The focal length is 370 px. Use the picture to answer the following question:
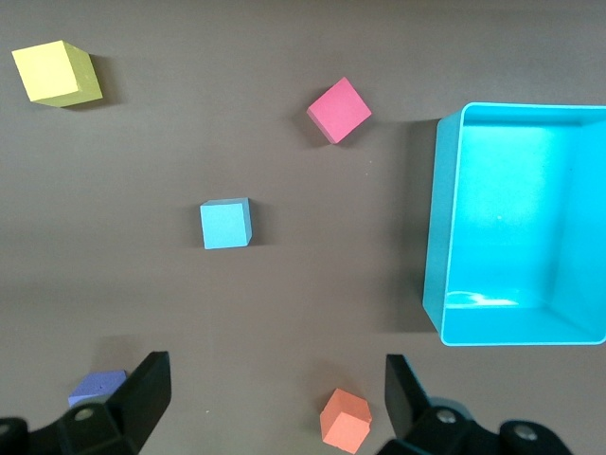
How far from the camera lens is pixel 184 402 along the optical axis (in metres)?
0.617

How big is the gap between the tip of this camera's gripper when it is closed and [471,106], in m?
0.411

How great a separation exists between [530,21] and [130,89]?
1.887 feet

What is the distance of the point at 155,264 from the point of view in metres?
0.566

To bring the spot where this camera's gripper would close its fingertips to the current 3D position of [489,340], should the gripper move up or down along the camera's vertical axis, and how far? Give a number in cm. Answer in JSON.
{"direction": "down", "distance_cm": 9.3}

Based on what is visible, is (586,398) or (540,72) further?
(586,398)

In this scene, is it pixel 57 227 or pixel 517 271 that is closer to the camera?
pixel 57 227

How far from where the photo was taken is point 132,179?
538 millimetres

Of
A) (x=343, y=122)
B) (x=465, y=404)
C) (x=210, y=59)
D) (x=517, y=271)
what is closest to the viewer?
(x=343, y=122)

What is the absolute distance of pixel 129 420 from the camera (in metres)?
0.116

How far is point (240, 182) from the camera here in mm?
546

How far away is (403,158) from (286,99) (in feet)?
0.636

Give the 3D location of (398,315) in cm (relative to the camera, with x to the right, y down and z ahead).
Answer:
(15.2, 14.1, 60.0)

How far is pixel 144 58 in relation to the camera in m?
0.505

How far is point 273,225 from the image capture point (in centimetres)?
56.1

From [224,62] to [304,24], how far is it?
0.122m

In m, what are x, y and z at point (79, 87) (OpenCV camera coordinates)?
(-0.286, -0.179, 0.459)

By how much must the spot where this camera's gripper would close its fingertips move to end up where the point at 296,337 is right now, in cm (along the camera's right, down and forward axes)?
(-0.3, 11.9, 43.7)

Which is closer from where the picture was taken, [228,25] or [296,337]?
[228,25]

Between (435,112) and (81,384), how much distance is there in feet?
2.244

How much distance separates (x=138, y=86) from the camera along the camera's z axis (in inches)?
20.16

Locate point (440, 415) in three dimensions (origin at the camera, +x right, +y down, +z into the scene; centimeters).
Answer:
(3.9, 5.3, 10.4)

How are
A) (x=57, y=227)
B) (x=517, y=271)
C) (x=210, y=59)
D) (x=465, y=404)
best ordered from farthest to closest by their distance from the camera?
(x=465, y=404)
(x=517, y=271)
(x=57, y=227)
(x=210, y=59)

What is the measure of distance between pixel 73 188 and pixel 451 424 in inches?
23.31

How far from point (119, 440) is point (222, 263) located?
0.487 meters

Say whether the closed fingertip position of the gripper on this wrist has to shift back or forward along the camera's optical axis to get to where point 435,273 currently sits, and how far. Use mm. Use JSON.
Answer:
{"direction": "forward", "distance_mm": 367}

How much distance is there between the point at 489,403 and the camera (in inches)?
25.23
